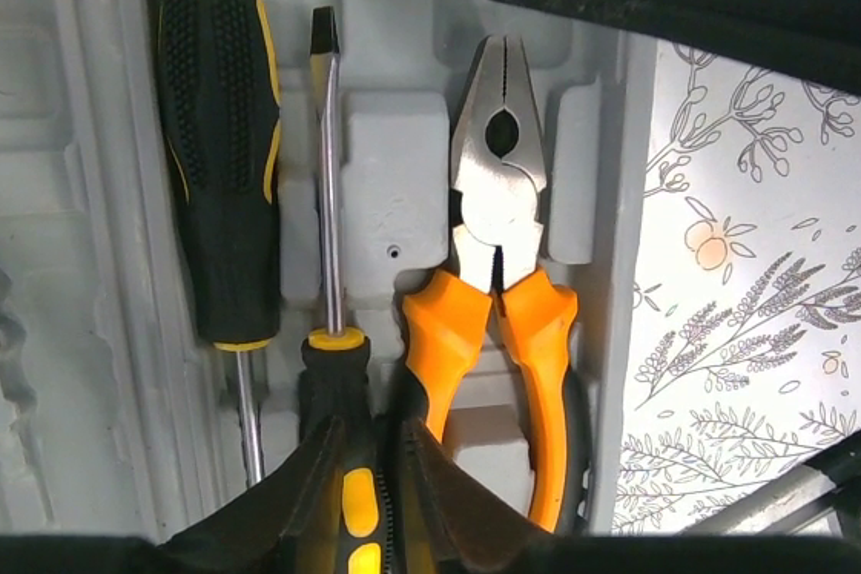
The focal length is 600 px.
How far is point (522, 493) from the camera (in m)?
0.17
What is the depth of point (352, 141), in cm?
13.9
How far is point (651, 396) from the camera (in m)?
0.20
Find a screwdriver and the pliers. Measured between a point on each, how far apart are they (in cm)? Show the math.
Screwdriver: pixel (215, 54), depth ≈ 12.1 cm
Pliers: pixel (498, 174), depth ≈ 14.4 cm
Difference in the image plane ≈ 6.4 cm
Depth difference = 14.4 − 12.1 = 2.3 cm
Distance = √(difference in the image plane² + depth difference²) = √(6.4² + 2.3²) = 6.8 cm
